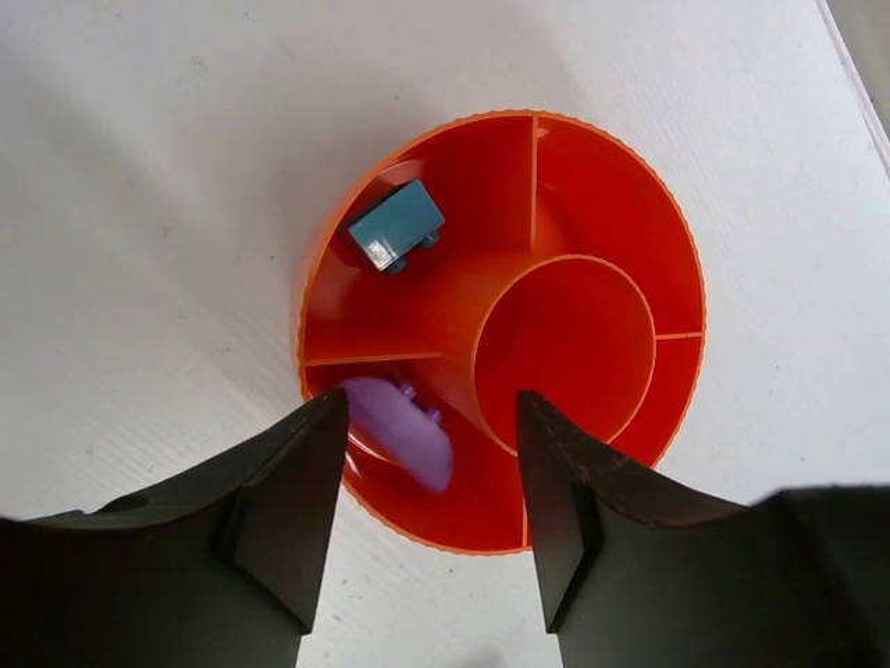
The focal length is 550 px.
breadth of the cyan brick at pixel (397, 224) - 0.019 m
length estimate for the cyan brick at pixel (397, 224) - 0.030 m
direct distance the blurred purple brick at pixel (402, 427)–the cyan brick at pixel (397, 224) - 0.073 m
